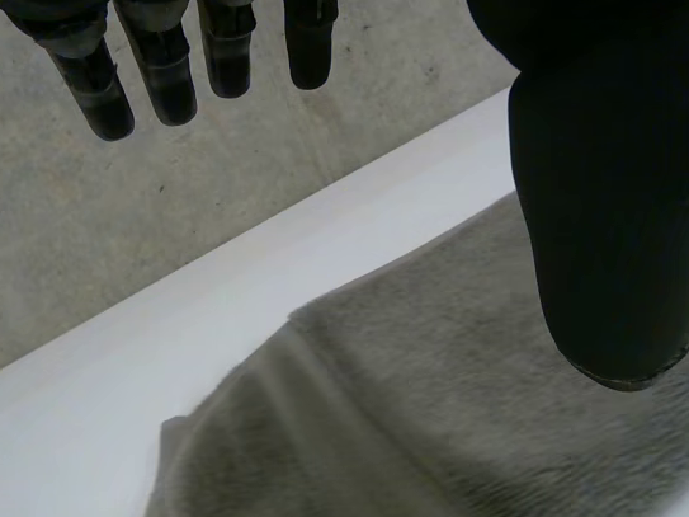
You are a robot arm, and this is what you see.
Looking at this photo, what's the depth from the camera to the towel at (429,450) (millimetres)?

207 millimetres.

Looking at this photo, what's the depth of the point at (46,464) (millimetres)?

325 millimetres.

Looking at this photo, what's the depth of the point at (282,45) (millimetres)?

648 millimetres.

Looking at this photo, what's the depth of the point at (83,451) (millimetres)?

319 millimetres.

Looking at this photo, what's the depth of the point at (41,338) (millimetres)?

590 millimetres.

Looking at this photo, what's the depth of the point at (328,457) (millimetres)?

226 millimetres.

